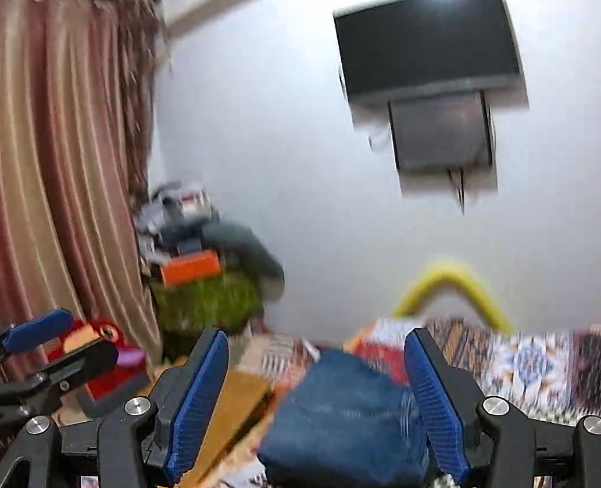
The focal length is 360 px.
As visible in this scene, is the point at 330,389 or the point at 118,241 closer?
the point at 330,389

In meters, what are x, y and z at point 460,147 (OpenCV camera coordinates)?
(0.603, -0.368, 1.228)

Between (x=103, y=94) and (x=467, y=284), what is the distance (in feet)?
6.76

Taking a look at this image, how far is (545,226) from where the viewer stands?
1.19 metres

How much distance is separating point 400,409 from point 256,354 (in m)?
0.76

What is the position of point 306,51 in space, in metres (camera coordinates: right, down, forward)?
(0.020, -0.897, 1.509)

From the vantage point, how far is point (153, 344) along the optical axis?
1.72 metres

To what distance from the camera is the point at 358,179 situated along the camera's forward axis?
1.56 meters

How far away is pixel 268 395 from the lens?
97.6 cm

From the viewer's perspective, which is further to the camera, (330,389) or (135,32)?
(135,32)

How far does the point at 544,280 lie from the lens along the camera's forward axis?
1.23m

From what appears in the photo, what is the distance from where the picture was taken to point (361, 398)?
533 mm

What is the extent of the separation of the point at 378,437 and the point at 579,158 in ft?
4.21

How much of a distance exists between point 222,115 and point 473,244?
4.676 ft

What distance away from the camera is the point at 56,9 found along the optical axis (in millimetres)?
1301

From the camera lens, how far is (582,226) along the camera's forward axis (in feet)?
3.60

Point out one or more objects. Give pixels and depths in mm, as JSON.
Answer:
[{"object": "wooden board", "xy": [237, 409], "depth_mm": 841}, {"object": "jeans", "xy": [347, 427], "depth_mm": 465}]

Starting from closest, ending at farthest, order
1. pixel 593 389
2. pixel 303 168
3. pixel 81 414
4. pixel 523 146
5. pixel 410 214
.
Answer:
pixel 593 389, pixel 81 414, pixel 523 146, pixel 410 214, pixel 303 168
